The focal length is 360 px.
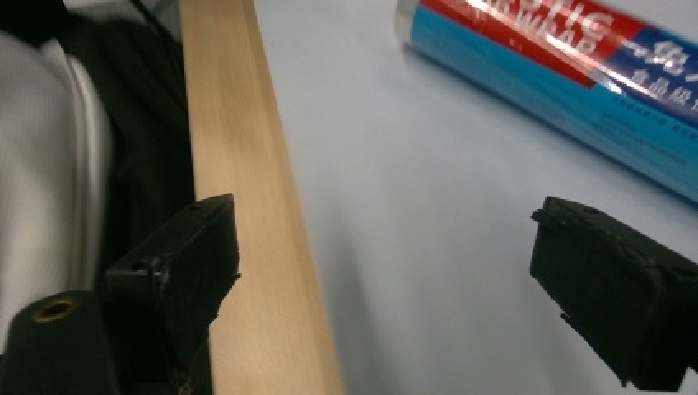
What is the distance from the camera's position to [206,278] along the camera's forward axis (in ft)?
0.245

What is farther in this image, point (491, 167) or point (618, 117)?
point (491, 167)

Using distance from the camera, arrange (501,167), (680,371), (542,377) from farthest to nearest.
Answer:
1. (501,167)
2. (542,377)
3. (680,371)

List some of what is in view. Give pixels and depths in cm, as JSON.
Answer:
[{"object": "roll", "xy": [568, 63], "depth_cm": 17.1}]

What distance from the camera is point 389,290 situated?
179mm

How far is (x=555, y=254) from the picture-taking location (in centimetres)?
8.6

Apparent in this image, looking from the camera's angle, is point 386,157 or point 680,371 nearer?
point 680,371

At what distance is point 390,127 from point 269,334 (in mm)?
136

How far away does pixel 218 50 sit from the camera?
26.4 cm

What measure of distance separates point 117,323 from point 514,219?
0.184 meters

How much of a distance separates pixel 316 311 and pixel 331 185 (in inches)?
2.75

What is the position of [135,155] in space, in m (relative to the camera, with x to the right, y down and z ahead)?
(-0.133, -0.026, 0.223)

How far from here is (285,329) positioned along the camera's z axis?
0.625 feet

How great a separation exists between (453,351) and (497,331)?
0.024 metres

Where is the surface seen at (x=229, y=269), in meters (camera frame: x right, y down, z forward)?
(-0.028, 0.017, 0.085)

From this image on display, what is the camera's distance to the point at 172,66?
26.1cm

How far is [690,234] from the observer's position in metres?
0.186

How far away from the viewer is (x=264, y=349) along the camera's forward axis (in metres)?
0.187
